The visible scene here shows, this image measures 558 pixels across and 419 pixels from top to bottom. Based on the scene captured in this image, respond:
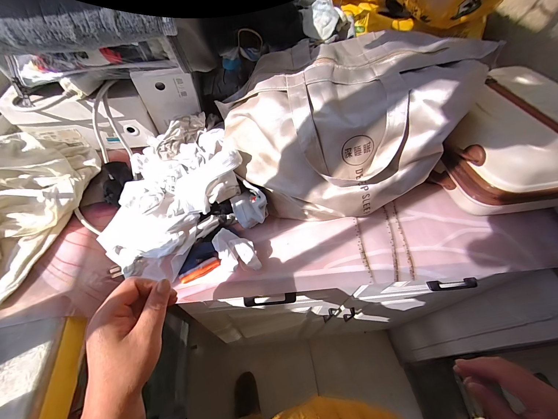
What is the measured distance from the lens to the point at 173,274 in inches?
15.80

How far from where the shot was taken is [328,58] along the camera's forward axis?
388mm

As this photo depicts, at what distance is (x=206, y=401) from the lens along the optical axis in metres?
1.116

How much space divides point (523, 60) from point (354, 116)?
1.927 ft

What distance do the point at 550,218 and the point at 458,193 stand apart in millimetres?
220

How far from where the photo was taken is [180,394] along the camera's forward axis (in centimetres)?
104.3

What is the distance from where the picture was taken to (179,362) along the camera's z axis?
1.089m

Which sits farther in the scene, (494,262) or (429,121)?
(494,262)

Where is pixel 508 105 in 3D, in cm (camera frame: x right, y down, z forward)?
(36.8, -16.7, 39.3)

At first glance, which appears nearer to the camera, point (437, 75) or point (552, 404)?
point (552, 404)

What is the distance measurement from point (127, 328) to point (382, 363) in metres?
1.415

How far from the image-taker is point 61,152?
0.495 metres

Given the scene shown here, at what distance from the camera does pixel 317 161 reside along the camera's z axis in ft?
1.290

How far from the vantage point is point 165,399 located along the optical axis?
987 millimetres

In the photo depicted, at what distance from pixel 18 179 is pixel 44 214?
93mm

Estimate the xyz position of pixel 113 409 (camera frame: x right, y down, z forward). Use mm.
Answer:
(-150, 181, 222)

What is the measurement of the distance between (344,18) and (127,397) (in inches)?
25.08

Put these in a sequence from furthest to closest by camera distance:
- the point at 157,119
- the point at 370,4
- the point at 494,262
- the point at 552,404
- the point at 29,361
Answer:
1. the point at 370,4
2. the point at 157,119
3. the point at 494,262
4. the point at 29,361
5. the point at 552,404

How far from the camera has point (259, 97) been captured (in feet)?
1.305

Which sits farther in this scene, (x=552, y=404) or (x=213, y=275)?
(x=213, y=275)

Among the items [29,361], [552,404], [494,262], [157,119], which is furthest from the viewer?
[157,119]

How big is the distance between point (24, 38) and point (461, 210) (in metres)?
0.719

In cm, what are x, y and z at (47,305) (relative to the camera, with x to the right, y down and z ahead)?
(-34.2, 14.1, 36.1)
